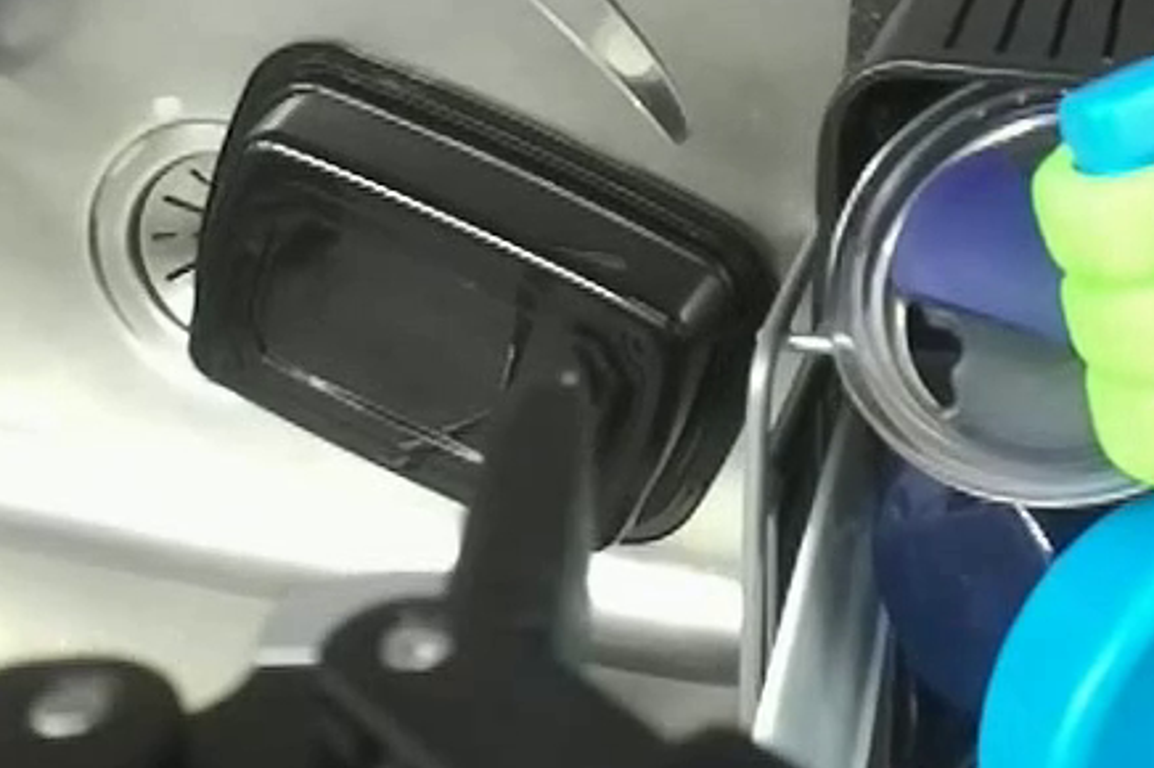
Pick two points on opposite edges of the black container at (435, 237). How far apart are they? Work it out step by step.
True size ≈ 14.5 cm
Edge pixels: (400, 473), (546, 129)
Size in the image = √((546 - 400)² + (473 - 129)²) = 374 px
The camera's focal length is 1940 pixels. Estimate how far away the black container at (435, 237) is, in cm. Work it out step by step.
Distance from the camera = focal length · true size / size in the image = 1940 · 14.5 / 374 = 75.2 cm
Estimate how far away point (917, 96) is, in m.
0.373
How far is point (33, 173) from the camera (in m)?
0.767
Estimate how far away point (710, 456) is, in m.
0.740
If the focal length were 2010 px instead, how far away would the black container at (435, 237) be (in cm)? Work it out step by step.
Distance from the camera = focal length · true size / size in the image = 2010 · 14.5 / 374 = 77.9 cm
